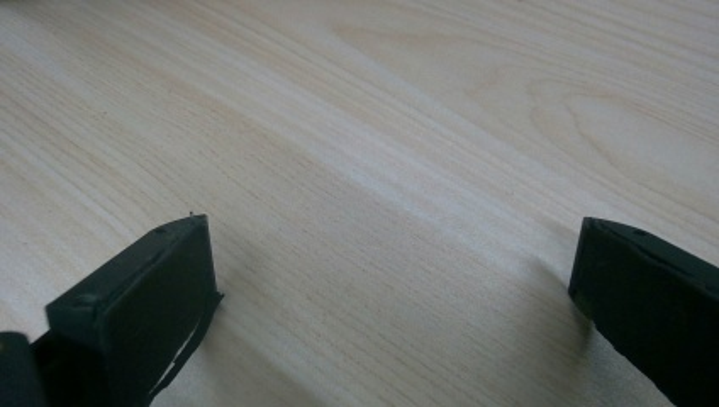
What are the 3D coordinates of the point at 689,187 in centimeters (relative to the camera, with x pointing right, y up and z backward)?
(10.0, 0.5, -11.1)

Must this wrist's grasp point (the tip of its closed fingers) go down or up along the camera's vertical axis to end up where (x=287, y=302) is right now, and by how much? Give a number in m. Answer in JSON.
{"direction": "down", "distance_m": 0.019}

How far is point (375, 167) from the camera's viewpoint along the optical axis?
0.115 m

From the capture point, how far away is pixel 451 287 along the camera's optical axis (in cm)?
9.8

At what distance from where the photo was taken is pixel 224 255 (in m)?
0.102

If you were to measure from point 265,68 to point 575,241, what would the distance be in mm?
117

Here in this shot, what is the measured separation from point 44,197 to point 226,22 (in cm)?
9.0

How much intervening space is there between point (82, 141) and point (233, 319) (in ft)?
0.268

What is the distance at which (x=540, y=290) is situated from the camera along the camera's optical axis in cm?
9.7

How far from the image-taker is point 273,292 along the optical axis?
9.7cm

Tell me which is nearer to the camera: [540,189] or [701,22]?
[540,189]

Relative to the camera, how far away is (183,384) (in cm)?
8.7

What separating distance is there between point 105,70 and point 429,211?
0.128 metres

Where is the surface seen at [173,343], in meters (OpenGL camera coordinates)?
(-0.035, -0.027, -0.069)

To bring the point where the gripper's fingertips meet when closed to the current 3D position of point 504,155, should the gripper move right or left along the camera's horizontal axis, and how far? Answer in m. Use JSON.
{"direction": "right", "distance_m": 0.037}

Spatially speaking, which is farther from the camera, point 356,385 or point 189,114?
point 189,114

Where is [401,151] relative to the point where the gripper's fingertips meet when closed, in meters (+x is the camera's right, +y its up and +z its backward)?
(0.005, 0.023, -0.005)

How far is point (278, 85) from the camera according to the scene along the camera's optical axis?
13.1cm

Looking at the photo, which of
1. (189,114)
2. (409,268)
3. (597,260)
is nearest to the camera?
(597,260)

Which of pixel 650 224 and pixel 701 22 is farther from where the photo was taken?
pixel 701 22

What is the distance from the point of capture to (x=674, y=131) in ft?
0.397

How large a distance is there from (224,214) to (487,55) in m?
0.110

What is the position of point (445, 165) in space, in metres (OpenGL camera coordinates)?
(0.027, 0.012, -0.115)

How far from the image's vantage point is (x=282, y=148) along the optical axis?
0.119m

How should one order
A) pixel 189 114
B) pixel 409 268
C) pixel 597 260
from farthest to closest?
pixel 189 114
pixel 409 268
pixel 597 260

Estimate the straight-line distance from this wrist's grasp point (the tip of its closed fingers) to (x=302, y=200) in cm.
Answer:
2.7

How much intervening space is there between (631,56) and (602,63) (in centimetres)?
1.2
